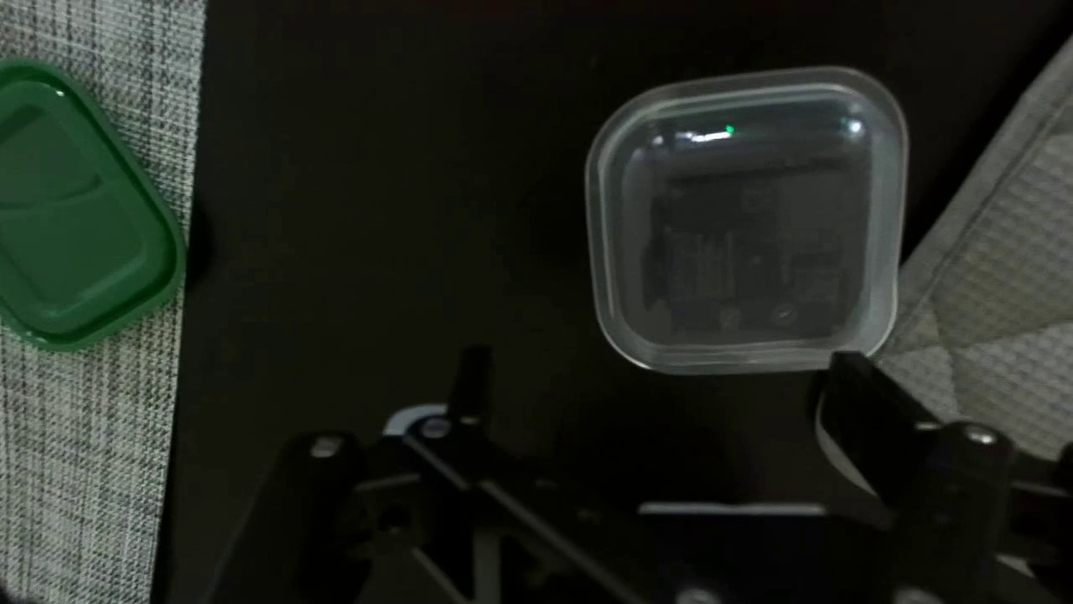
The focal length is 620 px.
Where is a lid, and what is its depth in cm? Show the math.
Pixel: (747, 169)
Opposite edges: (589, 229), (901, 214)
Span in pixels = √((901 - 589)² + (229 - 214)²) = 312 px
Actual span ≈ 9.3 cm
Distance = focal length · actual span / span in pixels = 620 · 9.3 / 312 = 18.5 cm
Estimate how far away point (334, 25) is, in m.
0.191
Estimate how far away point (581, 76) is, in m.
0.186
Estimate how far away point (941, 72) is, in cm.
17.2
